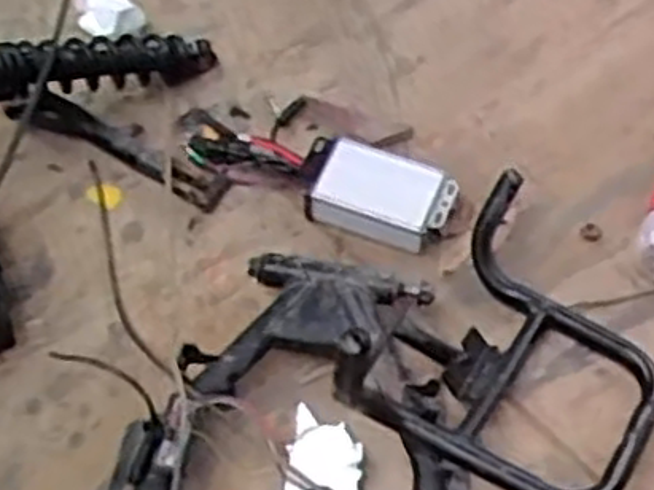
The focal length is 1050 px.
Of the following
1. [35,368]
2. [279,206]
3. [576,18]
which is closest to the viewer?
[35,368]

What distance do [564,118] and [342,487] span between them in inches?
16.04

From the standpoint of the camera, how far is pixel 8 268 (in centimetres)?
89.8

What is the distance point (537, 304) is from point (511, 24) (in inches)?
12.49

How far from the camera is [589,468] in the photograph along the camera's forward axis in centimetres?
76.6

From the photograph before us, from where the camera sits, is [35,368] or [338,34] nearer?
[35,368]

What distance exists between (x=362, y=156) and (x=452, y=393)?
8.97 inches

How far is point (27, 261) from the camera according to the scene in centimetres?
90.1

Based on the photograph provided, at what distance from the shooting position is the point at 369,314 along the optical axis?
823mm

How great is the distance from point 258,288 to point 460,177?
0.20 metres

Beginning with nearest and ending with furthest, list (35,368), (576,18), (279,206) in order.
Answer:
1. (35,368)
2. (279,206)
3. (576,18)

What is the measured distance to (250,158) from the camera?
919mm

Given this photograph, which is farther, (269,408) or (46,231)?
(46,231)

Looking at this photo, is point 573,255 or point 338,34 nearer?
point 573,255

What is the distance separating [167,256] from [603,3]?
19.40 inches

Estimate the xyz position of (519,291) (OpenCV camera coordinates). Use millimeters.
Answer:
(154, 38, 836)

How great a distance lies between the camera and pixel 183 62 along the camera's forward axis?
96.2 centimetres

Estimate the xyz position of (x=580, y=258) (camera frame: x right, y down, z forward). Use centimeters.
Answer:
(21.2, 1.1, 87.3)

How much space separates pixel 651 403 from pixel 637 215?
183 millimetres

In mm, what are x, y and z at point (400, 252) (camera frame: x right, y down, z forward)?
(61, 6, 877)

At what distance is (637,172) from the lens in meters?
0.92

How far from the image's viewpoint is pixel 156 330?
0.85 m

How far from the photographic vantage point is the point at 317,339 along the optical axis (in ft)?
2.68
